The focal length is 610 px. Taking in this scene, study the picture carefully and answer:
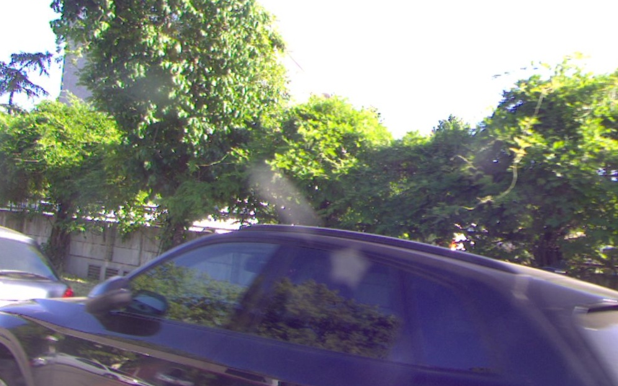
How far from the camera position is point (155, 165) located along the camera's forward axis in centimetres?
1292

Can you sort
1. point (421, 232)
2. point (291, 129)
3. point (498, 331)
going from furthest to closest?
point (291, 129) > point (421, 232) > point (498, 331)

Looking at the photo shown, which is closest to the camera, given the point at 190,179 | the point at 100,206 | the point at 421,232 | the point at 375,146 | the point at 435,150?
the point at 421,232

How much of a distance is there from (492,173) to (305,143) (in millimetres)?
3758

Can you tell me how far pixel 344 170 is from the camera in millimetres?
10929

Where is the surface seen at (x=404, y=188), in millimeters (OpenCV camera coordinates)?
(1616, -77, 10308)

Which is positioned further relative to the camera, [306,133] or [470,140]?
[306,133]

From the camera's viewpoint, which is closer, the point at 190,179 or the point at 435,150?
the point at 435,150

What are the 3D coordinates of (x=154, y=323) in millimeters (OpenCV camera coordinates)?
(-755, 635, 3191)

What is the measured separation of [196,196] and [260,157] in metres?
1.39

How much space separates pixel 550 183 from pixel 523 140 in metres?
0.80

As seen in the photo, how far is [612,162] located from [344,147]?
5.13 m

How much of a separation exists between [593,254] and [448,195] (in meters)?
2.33

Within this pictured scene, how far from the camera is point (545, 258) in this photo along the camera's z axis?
368 inches

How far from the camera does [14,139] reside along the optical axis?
60.4 feet

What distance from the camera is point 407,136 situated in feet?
36.3

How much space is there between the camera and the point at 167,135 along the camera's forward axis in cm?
1367

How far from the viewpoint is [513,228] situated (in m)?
8.45

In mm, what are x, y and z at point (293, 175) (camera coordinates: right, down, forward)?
(-231, -285, 11350)

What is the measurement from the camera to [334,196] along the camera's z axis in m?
11.3

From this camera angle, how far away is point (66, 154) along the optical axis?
1743 centimetres

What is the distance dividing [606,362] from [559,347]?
173 mm

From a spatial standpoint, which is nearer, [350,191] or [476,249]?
[476,249]
